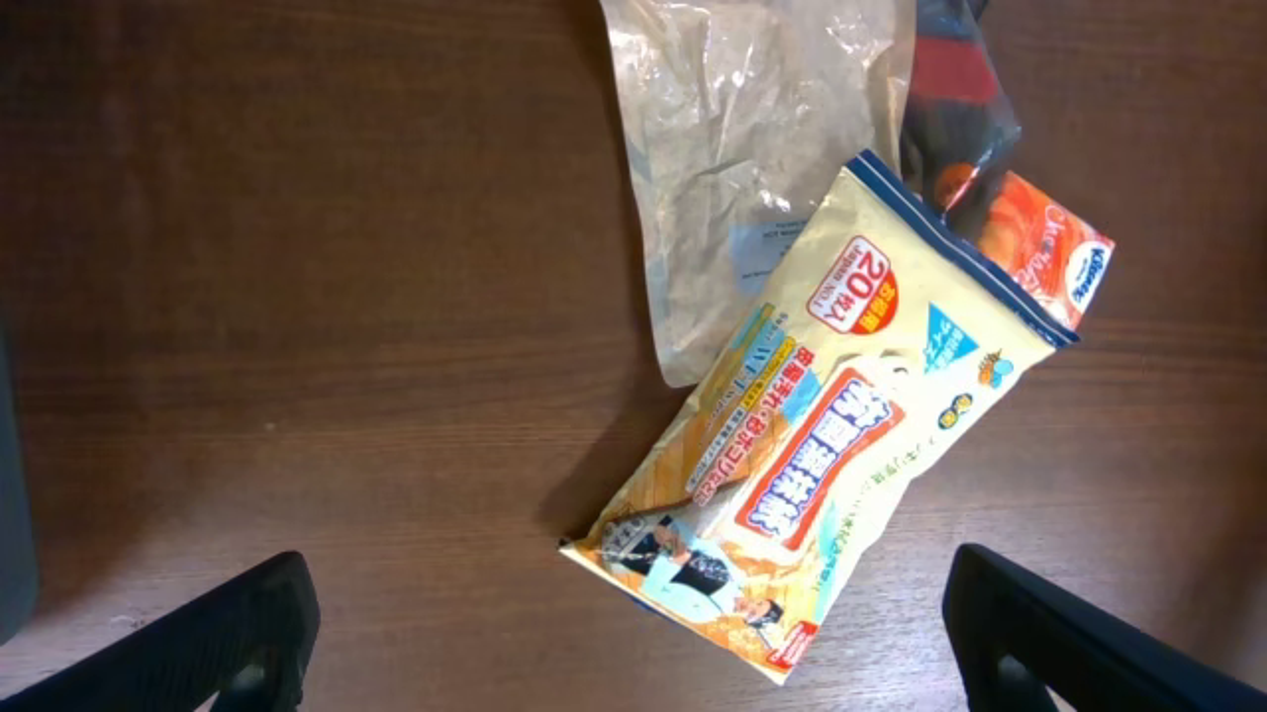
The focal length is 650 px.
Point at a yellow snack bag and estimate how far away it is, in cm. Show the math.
Location: (891, 337)
Opposite edges: (657, 608), (966, 245)
Size in pixels = sqrt((966 - 657)^2 + (608 - 245)^2) = 477 px
Physical size: about 21.2 cm
Distance from the camera = focal length * physical size / size in pixels = 650 * 21.2 / 477 = 28.9 cm
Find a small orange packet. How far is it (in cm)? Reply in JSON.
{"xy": [1040, 244], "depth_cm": 31.0}
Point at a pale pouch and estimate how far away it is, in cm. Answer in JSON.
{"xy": [759, 80], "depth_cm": 28.5}
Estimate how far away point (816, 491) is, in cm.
28.7
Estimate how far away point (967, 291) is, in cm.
28.2
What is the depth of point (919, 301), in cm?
27.6
